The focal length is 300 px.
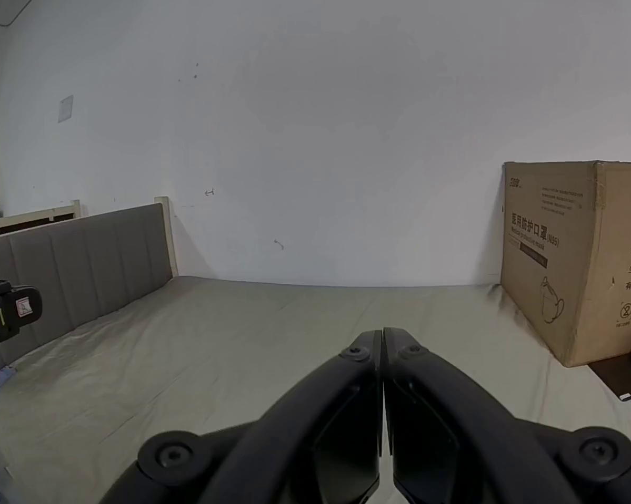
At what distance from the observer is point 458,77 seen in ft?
2.95

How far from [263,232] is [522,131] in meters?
1.15

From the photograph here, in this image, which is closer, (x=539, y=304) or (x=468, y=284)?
(x=539, y=304)

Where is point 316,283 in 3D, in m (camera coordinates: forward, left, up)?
(1.295, -0.002, -0.136)

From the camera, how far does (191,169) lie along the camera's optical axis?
1311 millimetres

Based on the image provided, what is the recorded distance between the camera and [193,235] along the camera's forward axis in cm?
139.5

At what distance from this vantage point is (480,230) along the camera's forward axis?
1041 millimetres

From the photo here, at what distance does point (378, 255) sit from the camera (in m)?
1.18

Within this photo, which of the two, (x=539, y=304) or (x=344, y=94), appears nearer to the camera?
(x=539, y=304)

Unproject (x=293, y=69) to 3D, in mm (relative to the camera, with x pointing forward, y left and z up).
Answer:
(1066, 123, 727)

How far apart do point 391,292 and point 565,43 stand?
1.29 m

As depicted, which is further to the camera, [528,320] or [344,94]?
[344,94]

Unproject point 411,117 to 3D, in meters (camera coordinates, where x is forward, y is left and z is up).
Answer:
(0.996, -0.346, 0.503)

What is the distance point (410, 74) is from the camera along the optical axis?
0.95m

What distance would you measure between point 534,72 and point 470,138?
1.343 feet

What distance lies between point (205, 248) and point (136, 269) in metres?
0.35

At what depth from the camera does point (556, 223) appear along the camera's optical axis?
0.58m

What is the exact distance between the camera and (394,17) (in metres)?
0.90

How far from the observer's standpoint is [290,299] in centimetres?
112.7

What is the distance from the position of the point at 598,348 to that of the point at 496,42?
1.14 m

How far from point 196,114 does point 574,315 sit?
157.2 cm
